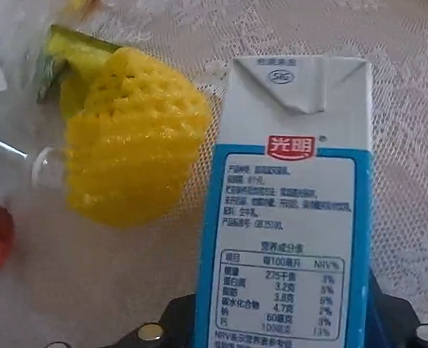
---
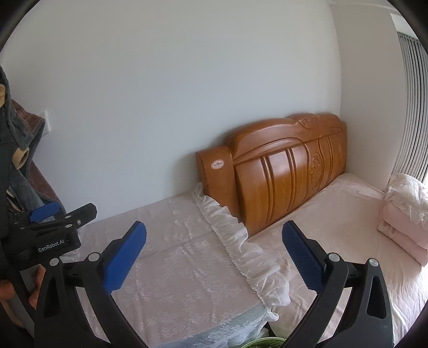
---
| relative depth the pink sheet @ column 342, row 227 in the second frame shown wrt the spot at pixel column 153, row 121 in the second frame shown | 17.3 cm |
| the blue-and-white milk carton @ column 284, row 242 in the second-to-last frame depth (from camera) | 7.3 cm |
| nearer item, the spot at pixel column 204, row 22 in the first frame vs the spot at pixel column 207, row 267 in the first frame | the spot at pixel column 207, row 267 in the first frame |
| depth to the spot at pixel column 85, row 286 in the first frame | 17.1 cm |
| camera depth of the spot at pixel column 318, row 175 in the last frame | 100.2 cm |
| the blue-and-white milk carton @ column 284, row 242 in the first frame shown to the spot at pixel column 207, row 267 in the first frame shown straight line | 1.9 cm |
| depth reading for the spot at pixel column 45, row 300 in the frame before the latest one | 18.1 cm |
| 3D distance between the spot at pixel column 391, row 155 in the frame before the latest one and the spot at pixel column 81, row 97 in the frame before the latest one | 17.8 cm |
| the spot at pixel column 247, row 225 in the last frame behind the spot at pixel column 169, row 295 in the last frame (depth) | 46.1 cm |
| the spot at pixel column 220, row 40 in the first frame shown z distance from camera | 18.3 cm |
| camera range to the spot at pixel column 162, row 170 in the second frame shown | 69.8 cm |
